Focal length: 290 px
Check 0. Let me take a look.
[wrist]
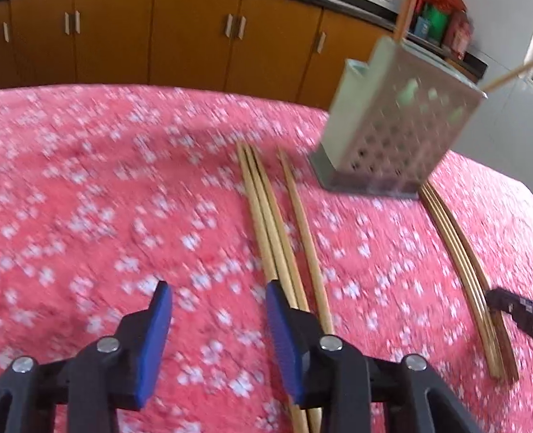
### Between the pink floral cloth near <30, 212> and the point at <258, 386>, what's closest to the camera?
The point at <258, 386>

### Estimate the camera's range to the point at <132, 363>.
0.066 m

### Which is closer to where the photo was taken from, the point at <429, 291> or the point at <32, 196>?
The point at <32, 196>

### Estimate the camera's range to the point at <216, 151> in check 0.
0.250 m

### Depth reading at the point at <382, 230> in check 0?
0.238 m

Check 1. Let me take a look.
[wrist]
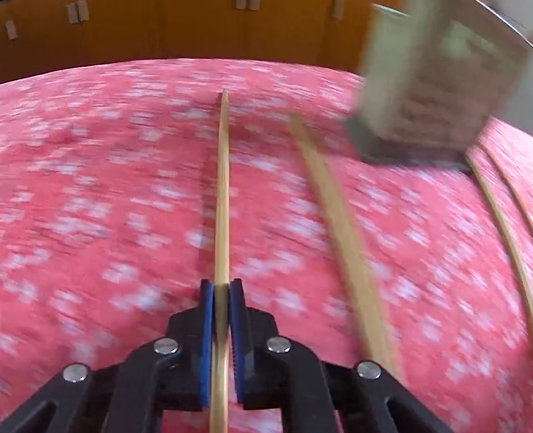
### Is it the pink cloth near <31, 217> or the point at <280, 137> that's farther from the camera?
The point at <280, 137>

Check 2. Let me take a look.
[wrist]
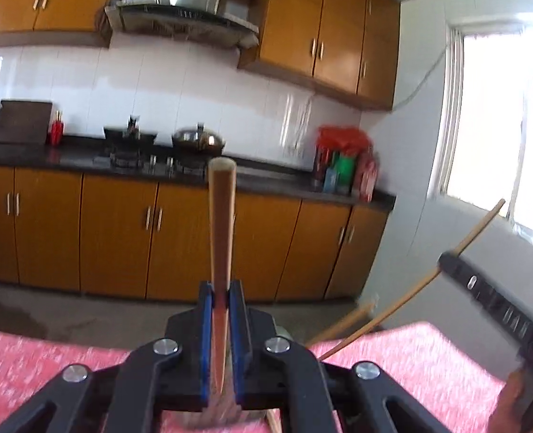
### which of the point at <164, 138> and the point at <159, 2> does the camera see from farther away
The point at <164, 138>

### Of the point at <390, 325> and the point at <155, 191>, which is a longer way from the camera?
The point at <390, 325>

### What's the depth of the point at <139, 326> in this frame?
1.320 m

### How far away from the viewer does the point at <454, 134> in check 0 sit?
0.231 m

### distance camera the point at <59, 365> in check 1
0.088 m

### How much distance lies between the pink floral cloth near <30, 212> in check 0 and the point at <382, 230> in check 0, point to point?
0.274 m

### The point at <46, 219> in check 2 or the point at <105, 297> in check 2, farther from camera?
The point at <105, 297> in check 2

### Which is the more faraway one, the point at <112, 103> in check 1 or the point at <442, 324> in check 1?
The point at <112, 103> in check 1

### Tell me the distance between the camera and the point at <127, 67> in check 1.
0.249 m

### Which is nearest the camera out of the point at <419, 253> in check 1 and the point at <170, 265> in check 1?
The point at <170, 265> in check 1

